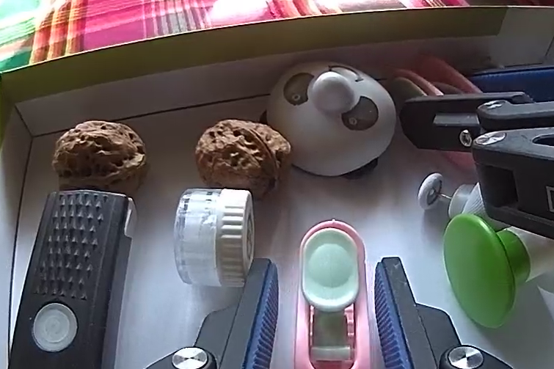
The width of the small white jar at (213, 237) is 0.8 inches.
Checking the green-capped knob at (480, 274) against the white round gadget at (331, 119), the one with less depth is the green-capped knob.
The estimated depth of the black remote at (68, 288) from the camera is 3.9 inches.
